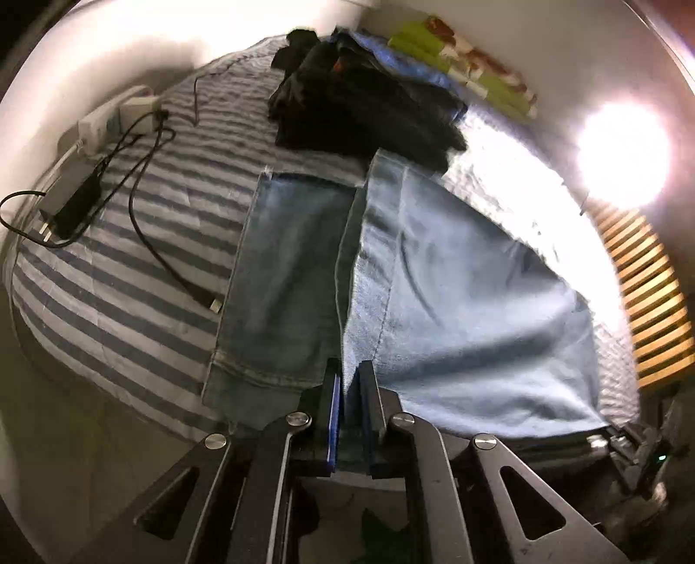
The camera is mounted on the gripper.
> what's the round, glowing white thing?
it's a bright light that's switched on.
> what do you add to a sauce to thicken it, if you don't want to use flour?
a cornstarch slurry
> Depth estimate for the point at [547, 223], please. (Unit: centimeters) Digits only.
46.8
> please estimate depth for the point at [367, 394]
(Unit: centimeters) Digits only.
9.4
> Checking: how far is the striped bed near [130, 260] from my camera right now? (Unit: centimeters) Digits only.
17.0
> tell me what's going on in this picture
a black gripper is at the edge of some blue denim laid on a striped cloth, with a pile of dark fabric, cables and a bright lamp around it.
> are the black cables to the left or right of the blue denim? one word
left
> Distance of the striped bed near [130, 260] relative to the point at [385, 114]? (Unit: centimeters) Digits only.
30.7
